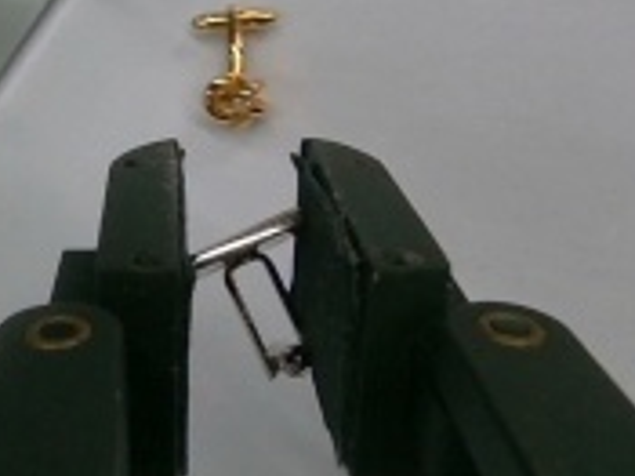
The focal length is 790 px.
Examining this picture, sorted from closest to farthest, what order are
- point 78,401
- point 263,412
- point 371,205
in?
point 78,401 → point 371,205 → point 263,412

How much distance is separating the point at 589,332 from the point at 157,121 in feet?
0.31

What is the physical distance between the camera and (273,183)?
0.16 meters

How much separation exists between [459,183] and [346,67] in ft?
0.11

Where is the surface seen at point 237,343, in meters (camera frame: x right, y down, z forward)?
(-0.016, 0.021, 0.158)

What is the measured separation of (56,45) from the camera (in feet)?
0.54

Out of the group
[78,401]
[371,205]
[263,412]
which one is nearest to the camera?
[78,401]

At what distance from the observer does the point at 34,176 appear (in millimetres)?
162

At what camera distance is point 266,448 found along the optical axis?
156mm

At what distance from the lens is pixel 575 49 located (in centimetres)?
16.7

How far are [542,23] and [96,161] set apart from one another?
0.10m

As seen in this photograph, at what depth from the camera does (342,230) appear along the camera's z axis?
79 millimetres

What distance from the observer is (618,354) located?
16.0cm

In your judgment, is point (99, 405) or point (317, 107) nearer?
point (99, 405)

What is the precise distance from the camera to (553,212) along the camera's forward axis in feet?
0.53

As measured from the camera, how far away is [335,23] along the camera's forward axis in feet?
0.55

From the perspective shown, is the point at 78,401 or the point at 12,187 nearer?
the point at 78,401

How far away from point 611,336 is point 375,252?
0.10 m

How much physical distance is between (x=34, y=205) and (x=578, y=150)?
0.11 meters

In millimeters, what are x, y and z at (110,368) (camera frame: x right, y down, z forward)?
(-16, 10, 60)

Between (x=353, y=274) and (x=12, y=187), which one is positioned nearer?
(x=353, y=274)

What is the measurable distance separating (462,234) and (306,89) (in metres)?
0.04

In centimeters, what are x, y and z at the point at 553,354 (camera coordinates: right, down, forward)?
(1.9, 0.9, 6.9)
